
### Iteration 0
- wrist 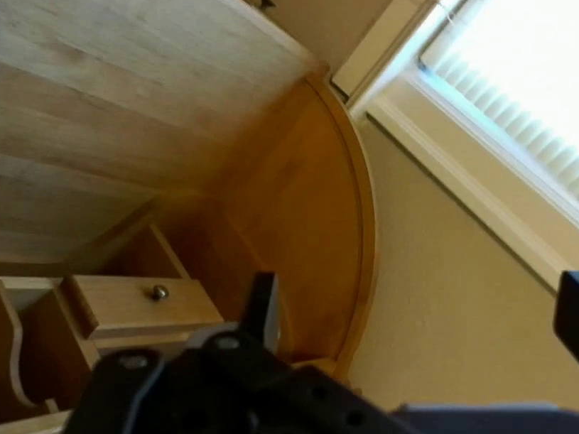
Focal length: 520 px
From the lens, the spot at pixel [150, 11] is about 24.3 in away.
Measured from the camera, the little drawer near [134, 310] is 26.1 in away.
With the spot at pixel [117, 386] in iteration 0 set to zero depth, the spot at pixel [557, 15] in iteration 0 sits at 25.1 in.

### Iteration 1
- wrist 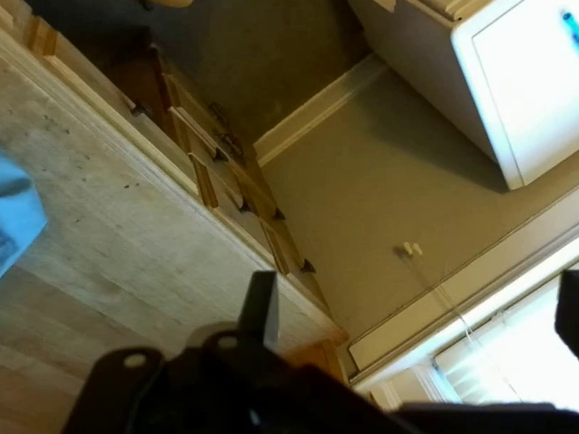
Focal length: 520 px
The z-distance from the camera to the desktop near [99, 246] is 24.7 in.
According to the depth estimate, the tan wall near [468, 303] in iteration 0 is 27.7 in from the camera.
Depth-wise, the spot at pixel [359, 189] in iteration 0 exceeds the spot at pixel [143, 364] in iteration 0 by 24.6 in.
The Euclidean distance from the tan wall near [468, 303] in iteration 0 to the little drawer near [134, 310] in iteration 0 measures 17.4 in.
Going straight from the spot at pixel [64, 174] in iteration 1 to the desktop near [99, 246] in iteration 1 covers 4.1 in.
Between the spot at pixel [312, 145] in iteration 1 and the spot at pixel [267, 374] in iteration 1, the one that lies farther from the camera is the spot at pixel [312, 145] in iteration 1.
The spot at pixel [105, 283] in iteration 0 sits 26.1 in from the camera.
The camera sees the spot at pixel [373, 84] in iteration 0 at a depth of 32.9 in.
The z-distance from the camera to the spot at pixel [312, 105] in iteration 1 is 54.8 in.
